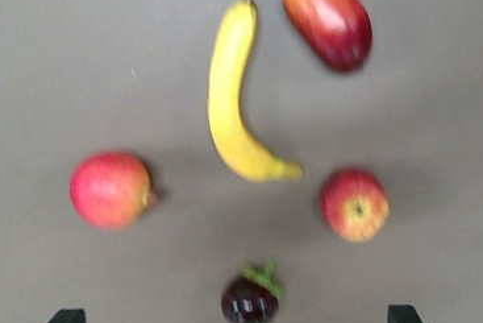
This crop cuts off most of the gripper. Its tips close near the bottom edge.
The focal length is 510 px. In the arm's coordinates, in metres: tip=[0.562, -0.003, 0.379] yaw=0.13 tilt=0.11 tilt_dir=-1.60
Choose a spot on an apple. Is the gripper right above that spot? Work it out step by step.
Apple: at (354, 202)
Where the gripper would land: (269, 113)
Offset right in the image ≈ 0.083 m
Offset up in the image ≈ -0.077 m
Image right, in the arm's axes = (cos(yaw), sin(yaw)) = (cos(0.13), sin(0.13)) = (0.992, 0.130)
Image up, in the arm's axes = (-sin(yaw), cos(yaw)) = (-0.130, 0.992)
Move = offset right × image right + offset up × image up = 0.083 × (0.992, 0.130) + (-0.077) × (-0.130, 0.992) = (0.092, -0.066) m
Goal = tip + move = (0.562, -0.003) + (0.092, -0.066) = (0.654, -0.069) m
Distance to move = √(0.092² + (-0.066)²) = 0.113 m
Lined up (within 0.02 m)? 0.113 ≥ 0.02, so no
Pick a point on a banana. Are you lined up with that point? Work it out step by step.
Banana: at (240, 149)
Where the gripper would land: (269, 113)
Offset right in the image ≈ -0.028 m
Offset up in the image ≈ -0.030 m
Image right, in the arm's axes = (cos(yaw), sin(yaw)) = (cos(0.13), sin(0.13)) = (0.992, 0.130)
Image up, in the arm's axes = (-sin(yaw), cos(yaw)) = (-0.130, 0.992)
Move = offset right × image right + offset up × image up = -0.028 × (0.992, 0.130) + (-0.030) × (-0.130, 0.992) = (-0.024, -0.033) m
Goal = tip + move = (0.562, -0.003) + (-0.024, -0.033) = (0.538, -0.036) m
Distance to move = √((-0.024)² + (-0.033)²) = 0.041 m
Lined up (within 0.02 m)? 0.041 ≥ 0.02, so no
